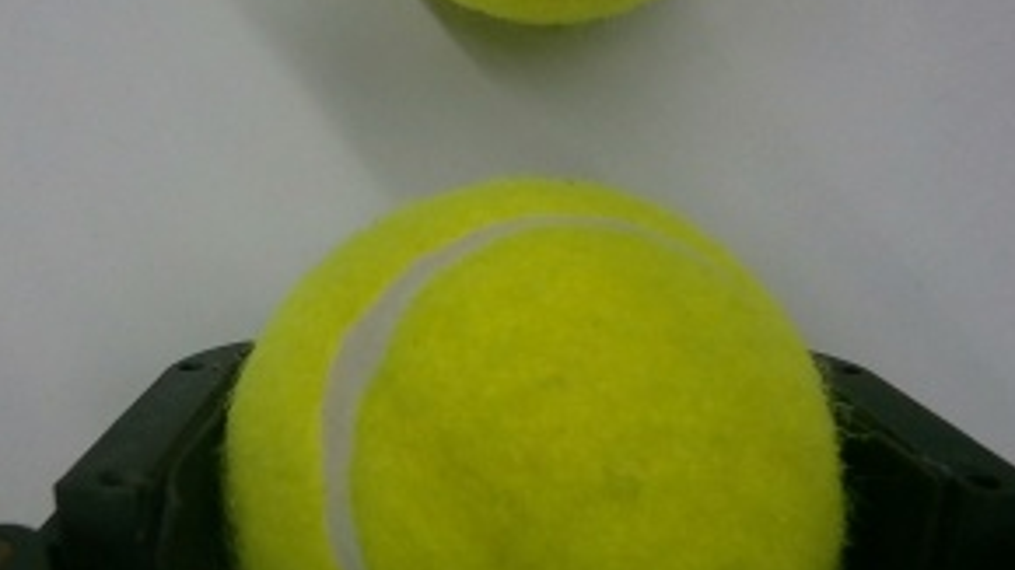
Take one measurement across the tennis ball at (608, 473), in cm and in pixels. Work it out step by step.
Physical size ≈ 5.7 cm
Edges: (229, 473), (838, 473)
Size in pixels = 838 − 229 = 609 px
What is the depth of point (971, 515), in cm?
6.6
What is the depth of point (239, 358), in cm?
9.1
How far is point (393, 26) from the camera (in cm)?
13.5
